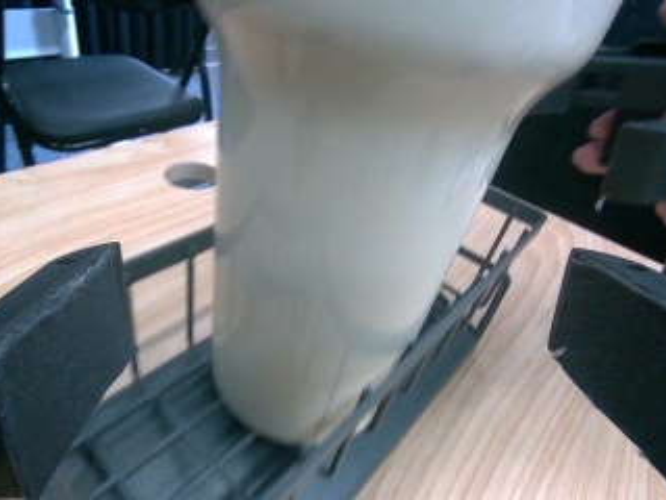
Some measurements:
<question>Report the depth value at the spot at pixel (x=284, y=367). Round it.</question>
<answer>14 cm</answer>
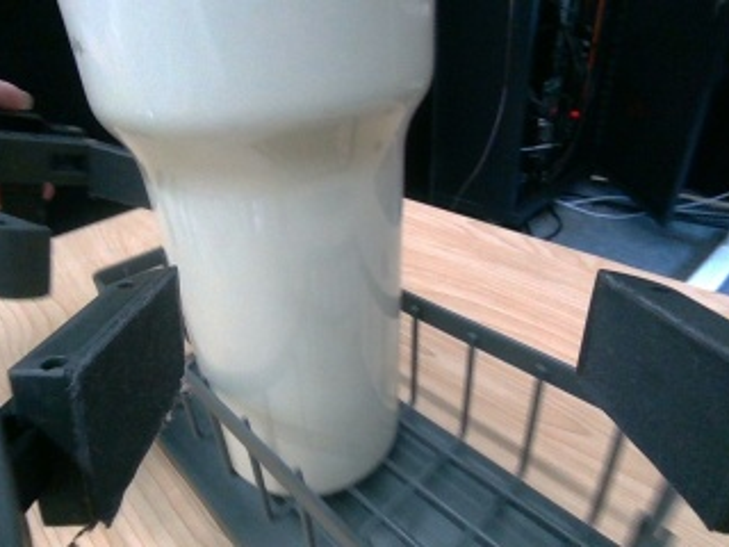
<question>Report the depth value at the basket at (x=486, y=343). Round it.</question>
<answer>18 cm</answer>
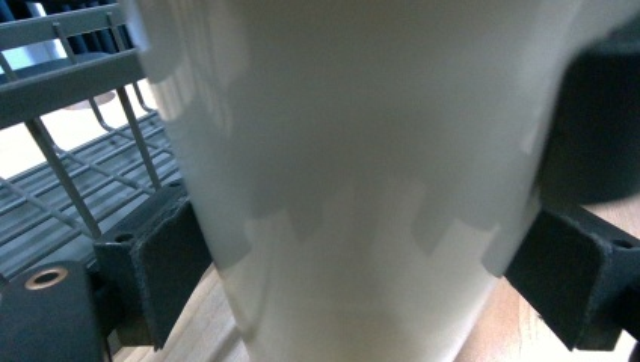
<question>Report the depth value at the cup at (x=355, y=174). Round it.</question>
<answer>5 cm</answer>
